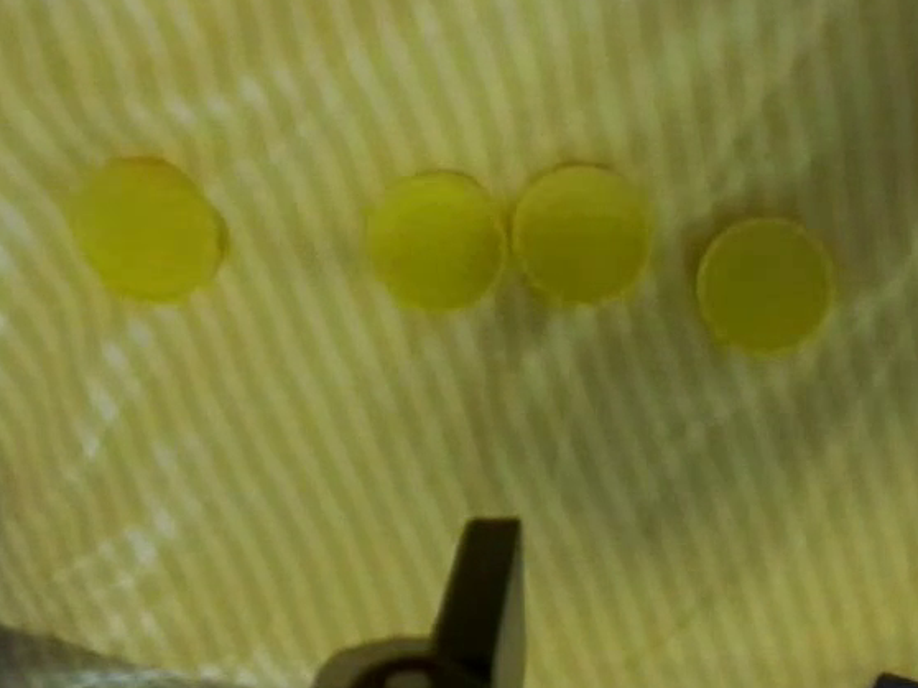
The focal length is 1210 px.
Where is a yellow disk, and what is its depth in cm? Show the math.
Position in the image: (764, 278)
Opposite edges: (696, 286), (833, 286)
Span in pixels = 833 - 696 = 137 px
Actual span ~ 3.1 cm
Depth = focal length * actual span / span in pixels = 1210 * 3.1 / 137 = 27.4 cm
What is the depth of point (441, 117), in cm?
26.3
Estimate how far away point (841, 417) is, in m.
0.299
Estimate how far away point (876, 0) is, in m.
0.254
